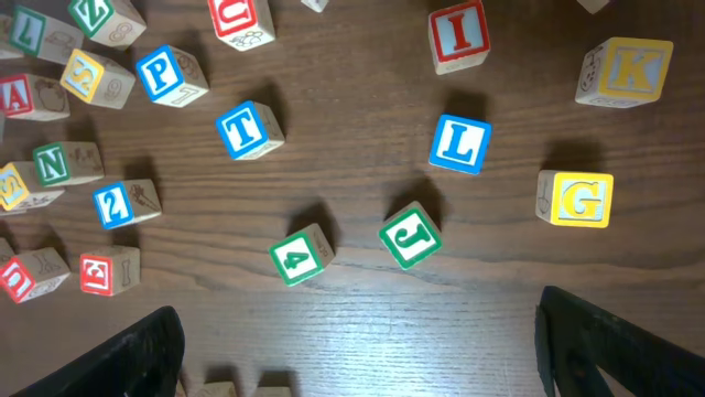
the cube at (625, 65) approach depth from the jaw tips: 13 centimeters
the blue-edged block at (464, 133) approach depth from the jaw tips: 13 centimeters
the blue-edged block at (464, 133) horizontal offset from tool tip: 7 centimeters right
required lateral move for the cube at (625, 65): right
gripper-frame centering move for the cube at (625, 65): 14 centimeters right / 6 centimeters up
